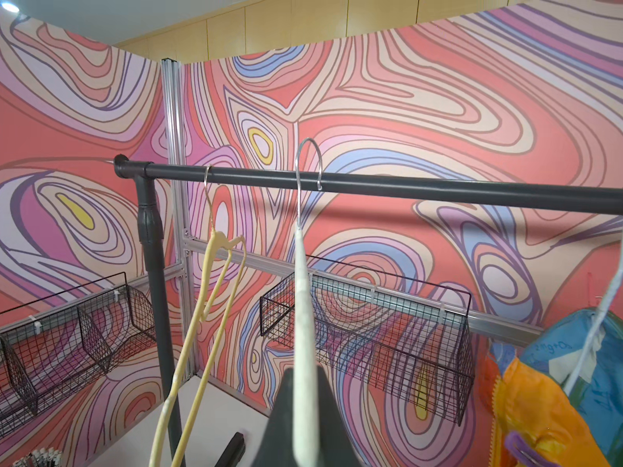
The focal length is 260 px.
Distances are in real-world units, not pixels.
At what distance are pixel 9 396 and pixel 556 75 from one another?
3.746ft

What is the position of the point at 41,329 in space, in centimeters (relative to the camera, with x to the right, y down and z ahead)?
(-57.8, 19.2, 53.6)

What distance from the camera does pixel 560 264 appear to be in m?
0.456

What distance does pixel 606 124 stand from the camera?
0.403 meters

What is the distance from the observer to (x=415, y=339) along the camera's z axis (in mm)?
595

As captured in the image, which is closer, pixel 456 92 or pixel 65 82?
pixel 456 92

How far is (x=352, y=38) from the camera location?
0.536m

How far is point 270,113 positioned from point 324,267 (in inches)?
15.09

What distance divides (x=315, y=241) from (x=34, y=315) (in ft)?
2.070

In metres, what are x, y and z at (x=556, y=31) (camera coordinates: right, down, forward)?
(0.370, -0.286, 0.410)

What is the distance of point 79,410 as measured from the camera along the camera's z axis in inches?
25.37

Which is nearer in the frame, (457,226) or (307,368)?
(307,368)

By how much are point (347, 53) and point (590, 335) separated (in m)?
0.557

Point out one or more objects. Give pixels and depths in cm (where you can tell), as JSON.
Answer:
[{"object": "purple clothespin", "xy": [523, 449], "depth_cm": 16.9}, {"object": "white hanger", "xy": [301, 307]}]

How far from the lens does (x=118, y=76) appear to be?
0.621 metres

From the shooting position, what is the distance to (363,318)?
25.19 inches

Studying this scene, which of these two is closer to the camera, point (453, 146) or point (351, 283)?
point (453, 146)

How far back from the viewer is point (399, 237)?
1.862ft
